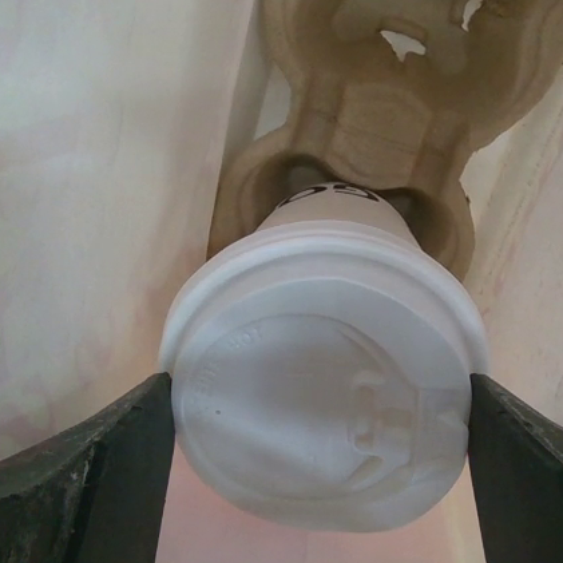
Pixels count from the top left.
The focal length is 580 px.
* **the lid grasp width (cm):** 7
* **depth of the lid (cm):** 13
